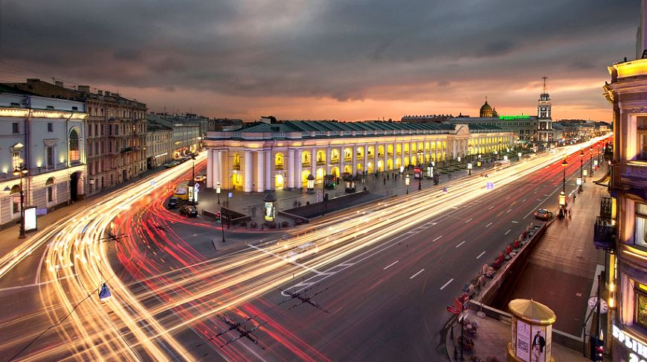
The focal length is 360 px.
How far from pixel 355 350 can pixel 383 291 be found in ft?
20.2

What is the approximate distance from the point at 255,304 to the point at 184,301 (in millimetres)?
4051

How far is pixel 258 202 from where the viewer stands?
160ft

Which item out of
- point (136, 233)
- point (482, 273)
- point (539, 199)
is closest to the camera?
point (482, 273)

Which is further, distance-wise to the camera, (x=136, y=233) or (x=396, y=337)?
(x=136, y=233)

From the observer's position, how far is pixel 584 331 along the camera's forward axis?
15625 mm

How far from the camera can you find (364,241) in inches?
1236

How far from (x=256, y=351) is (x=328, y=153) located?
176 feet

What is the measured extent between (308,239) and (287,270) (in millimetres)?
7757

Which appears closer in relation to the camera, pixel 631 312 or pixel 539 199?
pixel 631 312

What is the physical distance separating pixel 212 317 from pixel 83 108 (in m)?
43.5

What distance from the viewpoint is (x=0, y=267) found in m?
25.1

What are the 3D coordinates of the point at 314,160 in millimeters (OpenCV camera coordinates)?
(-1664, -3660, 64125)

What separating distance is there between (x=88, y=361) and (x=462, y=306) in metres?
16.3

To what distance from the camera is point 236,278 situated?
2344 cm

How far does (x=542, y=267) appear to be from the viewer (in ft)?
83.4

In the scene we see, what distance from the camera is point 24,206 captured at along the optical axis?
36906 mm

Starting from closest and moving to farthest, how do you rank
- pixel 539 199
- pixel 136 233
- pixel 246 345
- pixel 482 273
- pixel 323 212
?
pixel 246 345
pixel 482 273
pixel 136 233
pixel 323 212
pixel 539 199

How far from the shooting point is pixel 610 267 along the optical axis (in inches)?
714

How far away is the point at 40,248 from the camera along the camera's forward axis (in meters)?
29.3

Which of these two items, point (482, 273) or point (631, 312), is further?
point (482, 273)

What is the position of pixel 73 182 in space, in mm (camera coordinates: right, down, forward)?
(-33679, 150, 48219)

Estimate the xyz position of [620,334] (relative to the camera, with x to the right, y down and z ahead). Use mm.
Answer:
(11072, 5695, 13352)
